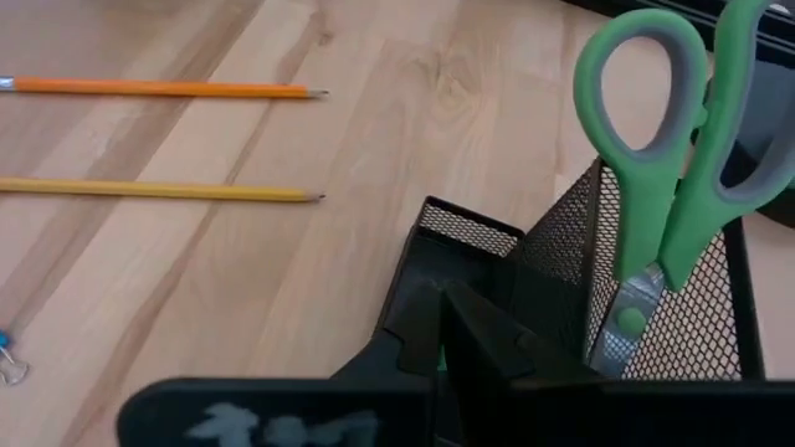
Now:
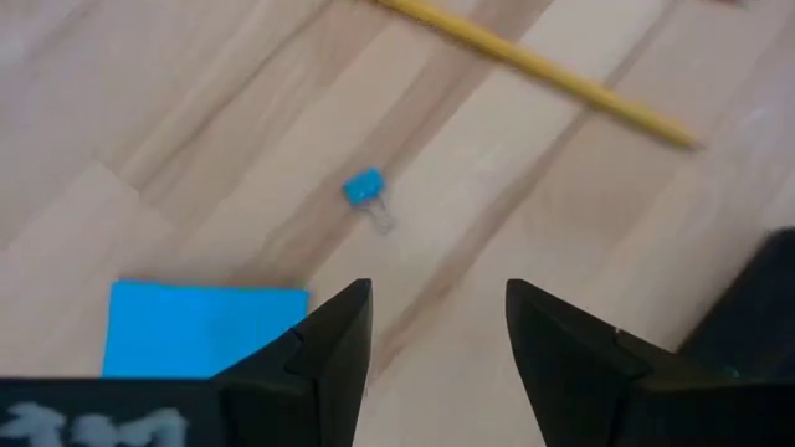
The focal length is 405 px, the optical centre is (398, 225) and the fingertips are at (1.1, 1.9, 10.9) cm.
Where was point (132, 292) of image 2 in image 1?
out of view
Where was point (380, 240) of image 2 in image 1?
[14, 390]
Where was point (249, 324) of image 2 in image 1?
out of view
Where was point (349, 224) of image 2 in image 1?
out of view
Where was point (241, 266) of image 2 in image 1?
out of view
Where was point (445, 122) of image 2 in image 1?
[74, 262]
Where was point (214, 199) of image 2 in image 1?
out of view
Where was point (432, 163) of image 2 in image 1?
[66, 300]
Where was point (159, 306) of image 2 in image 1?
out of view
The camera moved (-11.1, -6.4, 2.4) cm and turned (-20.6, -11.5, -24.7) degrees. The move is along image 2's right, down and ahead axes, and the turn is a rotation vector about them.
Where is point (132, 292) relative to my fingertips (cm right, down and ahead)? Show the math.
In image 1: out of view, so can't triangulate
Depth by eye ~ 14.4 cm
Right of the camera = (x - centre x) * depth / focal length = (132 - 398) * 14.4 / 405 = -9.5 cm
Down from the camera = (y - centre y) * depth / focal length = (292 - 225) * 14.4 / 405 = 2.4 cm
From the fingertips = (right, down, depth) - fingertips = (-9.5, 2.4, 14.4) - (1.1, 1.9, 10.9) = (-10.6, 0.5, 3.5) cm
Between the fingers? no
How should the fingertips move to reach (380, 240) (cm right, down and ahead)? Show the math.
In image 1: (14, 390)
Lens distortion: small
Corrected for the turn = (14, 390) rotated by (20.6, 11.5, 24.7) degrees = (147, 98)
Shift in x = 147 - 380 = -233 px
Pixels from centre = 147 - 398 = -251 px
Depth = (focal length * move right - pixels from centre * move ahead) / shift = (405 * (-11.1) - (-251) * 2.4) / (-233) = (-4495.5 - (-602.4)) / (-233) = -3893.1 / (-233) = 16.7 cm
Right of the camera = (x - centre x) * depth / focal length = (380 - 398) * 16.7 / 405 = -0.7 cm
Down from the camera = (y - centre y) * depth / focal length = (240 - 225) * 16.7 / 405 = 0.6 cm
From the fingertips = (right, down, depth) - fingertips = (-0.7, 0.6, 16.7) - (1.1, 1.9, 10.9) = (-1.8, -1.3, 5.8) cm
Between the fingers? no
